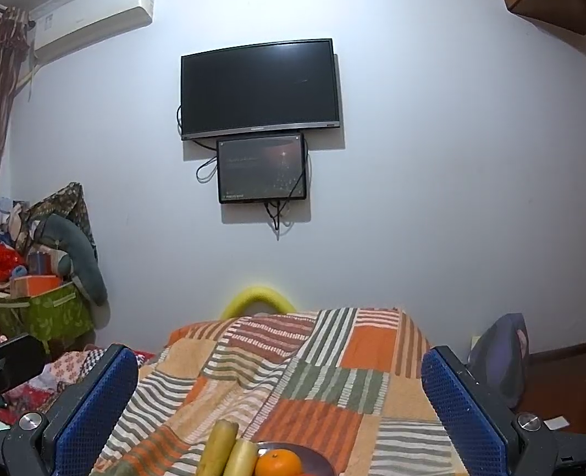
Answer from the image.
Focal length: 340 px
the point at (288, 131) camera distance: 57.1 in
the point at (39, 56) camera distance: 58.9 in
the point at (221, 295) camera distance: 63.6 in
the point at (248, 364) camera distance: 28.0 in
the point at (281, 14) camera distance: 56.3 in
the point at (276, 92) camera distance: 55.7 in
